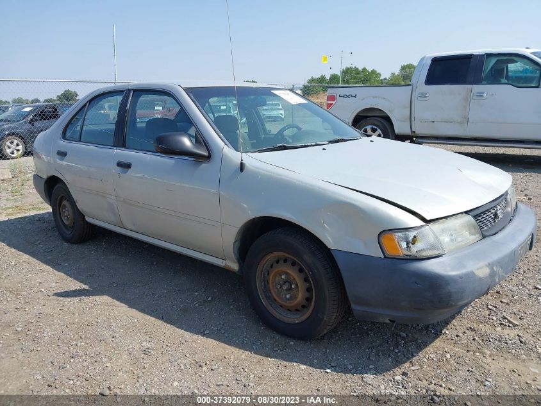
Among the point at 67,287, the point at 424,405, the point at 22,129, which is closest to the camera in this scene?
the point at 424,405

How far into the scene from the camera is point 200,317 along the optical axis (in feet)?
11.5

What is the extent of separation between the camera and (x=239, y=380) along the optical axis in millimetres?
2744

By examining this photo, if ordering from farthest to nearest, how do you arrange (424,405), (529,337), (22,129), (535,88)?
1. (22,129)
2. (535,88)
3. (529,337)
4. (424,405)

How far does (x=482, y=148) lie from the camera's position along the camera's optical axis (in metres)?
11.5

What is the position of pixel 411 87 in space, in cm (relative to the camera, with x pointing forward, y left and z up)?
(927, -277, 227)

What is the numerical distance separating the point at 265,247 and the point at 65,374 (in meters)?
1.44

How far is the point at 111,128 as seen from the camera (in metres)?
4.37

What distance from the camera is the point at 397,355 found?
2940 millimetres

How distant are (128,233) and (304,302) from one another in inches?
79.8

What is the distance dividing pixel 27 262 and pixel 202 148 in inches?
98.3

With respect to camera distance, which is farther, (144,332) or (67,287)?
(67,287)

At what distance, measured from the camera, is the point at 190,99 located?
12.2 ft

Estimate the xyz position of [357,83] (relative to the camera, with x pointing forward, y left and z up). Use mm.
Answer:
(34880, -6474, 8871)

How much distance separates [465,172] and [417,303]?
1.26m

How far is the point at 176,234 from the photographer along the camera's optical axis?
3771 millimetres

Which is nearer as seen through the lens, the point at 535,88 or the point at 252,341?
the point at 252,341

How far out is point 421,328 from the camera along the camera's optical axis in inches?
127

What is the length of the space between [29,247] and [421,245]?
169 inches

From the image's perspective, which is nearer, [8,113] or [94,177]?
[94,177]

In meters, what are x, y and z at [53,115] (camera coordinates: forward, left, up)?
(12.34, 5.68, 2.30)

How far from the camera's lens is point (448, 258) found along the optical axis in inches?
102

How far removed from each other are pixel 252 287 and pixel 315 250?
2.15 feet
